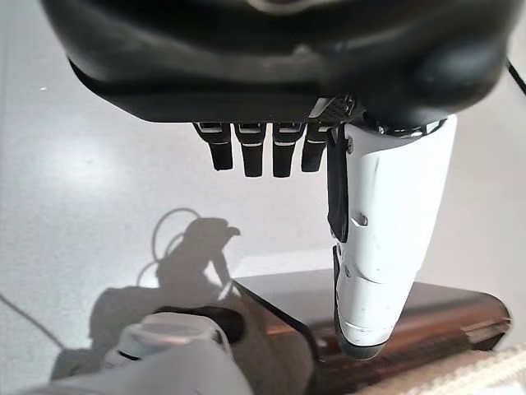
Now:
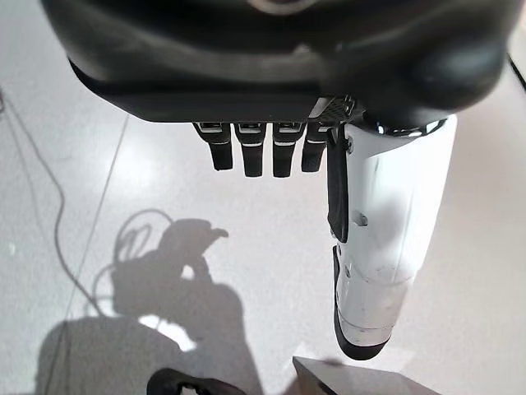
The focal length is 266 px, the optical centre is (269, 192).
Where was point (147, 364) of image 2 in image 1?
[105, 324]
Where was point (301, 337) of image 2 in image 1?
[248, 263]
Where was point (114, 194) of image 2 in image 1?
[20, 184]
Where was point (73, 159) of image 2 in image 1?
out of view
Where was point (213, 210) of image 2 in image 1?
[130, 173]
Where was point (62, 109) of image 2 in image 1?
out of view
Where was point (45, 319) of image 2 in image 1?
out of view
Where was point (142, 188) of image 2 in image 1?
[48, 170]
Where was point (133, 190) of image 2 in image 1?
[39, 175]
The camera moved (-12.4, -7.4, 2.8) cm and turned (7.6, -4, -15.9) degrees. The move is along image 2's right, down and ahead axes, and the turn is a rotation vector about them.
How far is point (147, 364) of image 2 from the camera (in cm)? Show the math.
Same point in image 1: (105, 324)
Lens distortion: small
Without the rotation = (105, 324) rotated by (-7.6, 4, 15.9) degrees = (85, 313)
Shift in x = 85 - 147 = -62 px
Pixels from centre = 85 - 269 = -184 px
Depth = (focal length · move right - pixels from centre · move ahead) / shift = (266 · (-12.4) - (-184) · 2.8) / (-62) = (-3298.4 - (-515.2)) / (-62) = -2783.2 / (-62) = 44.9 cm
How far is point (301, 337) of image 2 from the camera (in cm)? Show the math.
Same point in image 1: (248, 263)
Lens distortion: small
Without the rotation = (248, 263) rotated by (-7.6, 4, 15.9) degrees = (242, 295)
Shift in x = 242 - 301 = -59 px
Pixels from centre = 242 - 269 = -27 px
Depth = (focal length · move right - pixels from centre · move ahead) / shift = (266 · (-12.4) - (-27) · 2.8) / (-59) = (-3298.4 - (-75.6)) / (-59) = -3222.8 / (-59) = 54.6 cm
